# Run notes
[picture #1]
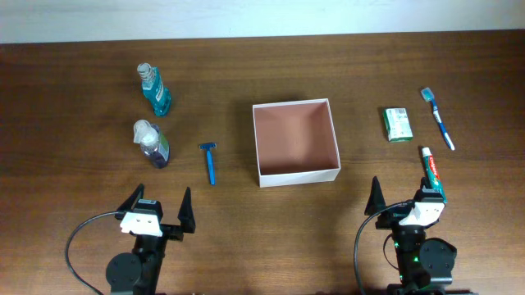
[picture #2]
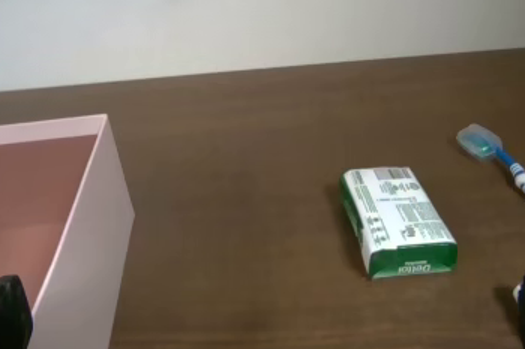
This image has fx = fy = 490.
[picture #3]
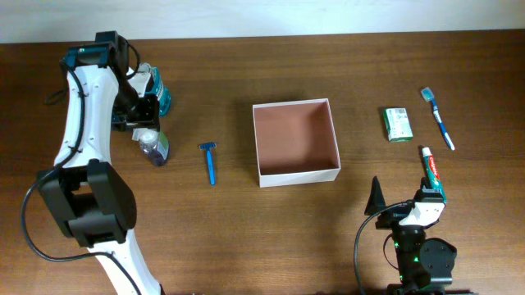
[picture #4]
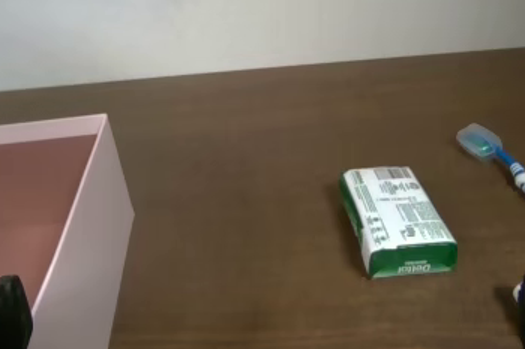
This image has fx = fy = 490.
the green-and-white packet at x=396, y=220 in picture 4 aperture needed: 5.7 cm
